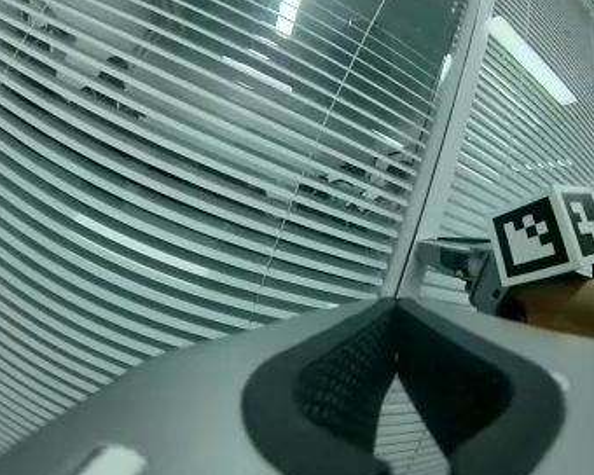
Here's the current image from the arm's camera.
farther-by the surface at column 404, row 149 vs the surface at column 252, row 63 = 0.043 metres
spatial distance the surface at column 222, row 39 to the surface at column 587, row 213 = 0.414 metres
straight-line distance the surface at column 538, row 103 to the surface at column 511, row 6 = 0.248 metres
